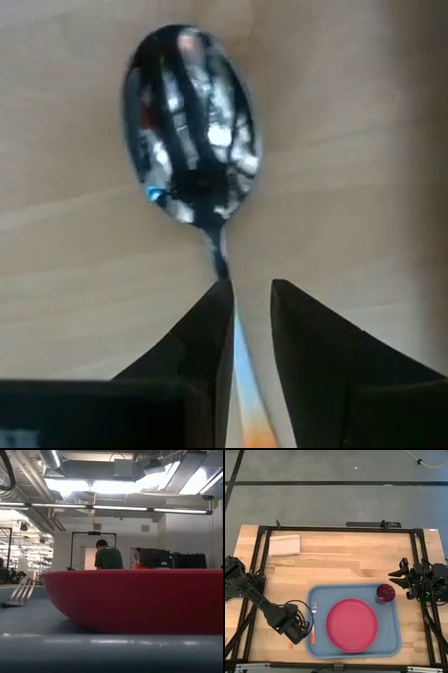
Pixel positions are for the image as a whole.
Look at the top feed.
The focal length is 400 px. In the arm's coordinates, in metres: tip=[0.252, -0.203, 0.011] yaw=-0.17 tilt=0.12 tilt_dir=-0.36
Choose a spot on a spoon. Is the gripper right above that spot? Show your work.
Spoon: pixel (193, 125)
Spot straight below the gripper: (225, 247)
Gap right in the picture ≈ -0.013 m
Gap up in the picture ≈ 0.044 m
Picture right, in the arm's axes = (cos(yaw), sin(yaw)) = (cos(-0.17), sin(-0.17)) = (0.986, -0.169)
Picture up, in the arm's axes = (-sin(yaw), cos(yaw)) = (0.169, 0.986)
Move = gap right · picture right + gap up · picture up = -0.013 · (0.986, -0.169) + 0.044 · (0.169, 0.986) = (-0.005, 0.046) m
Target = tip + move = (0.252, -0.203) + (-0.005, 0.046) = (0.247, -0.157) m
Distance to move = √((-0.005)² + 0.046²) = 0.046 m
Lined up (within 0.02 m)? 0.046 ≥ 0.02, so no
